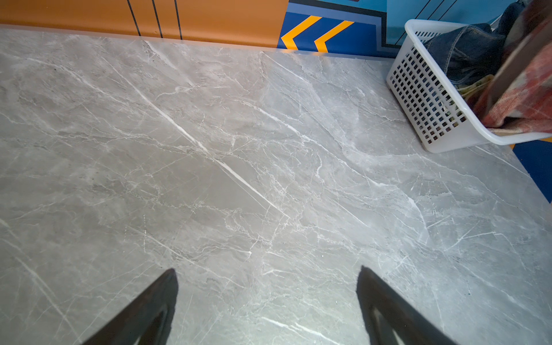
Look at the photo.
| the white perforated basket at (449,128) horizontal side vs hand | right |
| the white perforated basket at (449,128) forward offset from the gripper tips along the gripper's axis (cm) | 26.4 |
